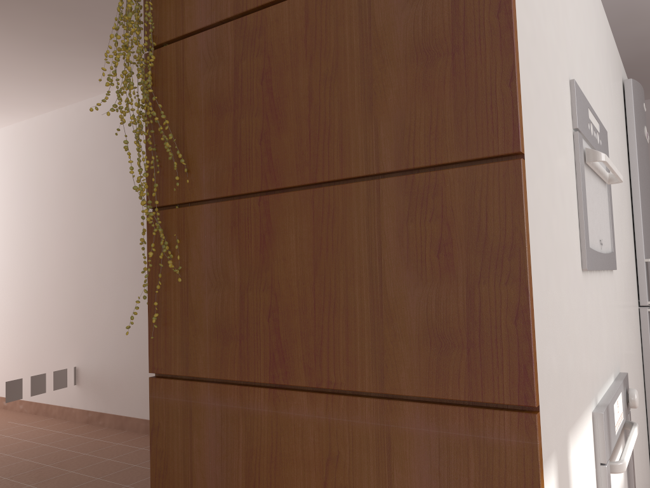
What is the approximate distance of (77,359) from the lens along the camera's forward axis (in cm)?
436

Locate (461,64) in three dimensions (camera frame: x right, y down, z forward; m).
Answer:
(0.23, -0.30, 0.96)

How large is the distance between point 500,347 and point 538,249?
18 cm

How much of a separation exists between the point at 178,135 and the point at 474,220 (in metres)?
0.75

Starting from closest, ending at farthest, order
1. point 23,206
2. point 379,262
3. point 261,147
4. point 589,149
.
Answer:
1. point 379,262
2. point 261,147
3. point 589,149
4. point 23,206

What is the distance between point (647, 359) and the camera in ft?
8.27

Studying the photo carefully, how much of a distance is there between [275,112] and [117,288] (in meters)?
3.34

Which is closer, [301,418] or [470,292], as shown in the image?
[470,292]

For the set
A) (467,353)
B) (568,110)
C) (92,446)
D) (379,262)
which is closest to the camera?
(467,353)

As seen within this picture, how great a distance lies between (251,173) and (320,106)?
21 cm

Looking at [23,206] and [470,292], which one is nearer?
[470,292]

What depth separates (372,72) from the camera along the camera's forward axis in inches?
41.4

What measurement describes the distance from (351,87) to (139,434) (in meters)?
3.49

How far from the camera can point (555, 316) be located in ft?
3.37

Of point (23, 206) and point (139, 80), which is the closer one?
point (139, 80)

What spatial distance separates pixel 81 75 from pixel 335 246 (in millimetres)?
3528

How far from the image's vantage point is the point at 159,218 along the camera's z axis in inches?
53.4

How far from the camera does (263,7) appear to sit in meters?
1.22

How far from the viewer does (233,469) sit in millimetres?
1200

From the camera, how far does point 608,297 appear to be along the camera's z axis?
5.52 feet

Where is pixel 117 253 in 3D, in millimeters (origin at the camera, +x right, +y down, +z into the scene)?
(-1530, 72, 4144)

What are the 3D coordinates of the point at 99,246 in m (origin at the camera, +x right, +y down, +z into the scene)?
(-1.70, 0.02, 4.26)

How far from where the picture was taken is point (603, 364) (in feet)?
4.93
